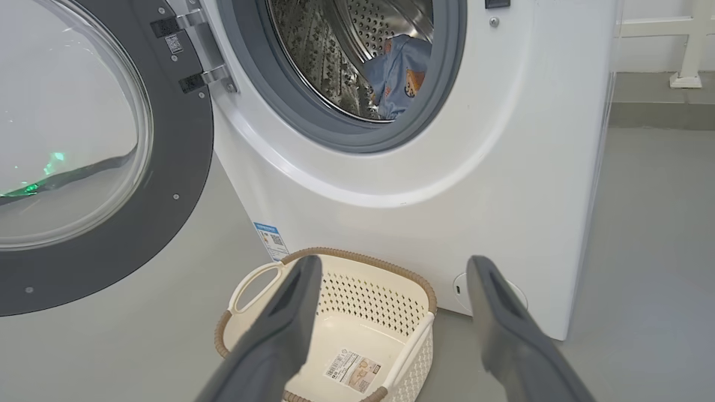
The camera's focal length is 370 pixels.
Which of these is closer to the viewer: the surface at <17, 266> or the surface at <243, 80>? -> the surface at <17, 266>
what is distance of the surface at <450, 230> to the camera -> 18.5 inches
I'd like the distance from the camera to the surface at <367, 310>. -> 23.8 inches
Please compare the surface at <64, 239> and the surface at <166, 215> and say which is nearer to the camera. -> the surface at <64, 239>
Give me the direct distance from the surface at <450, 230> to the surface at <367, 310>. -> 8.7 inches
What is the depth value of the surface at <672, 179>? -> 29.1 inches
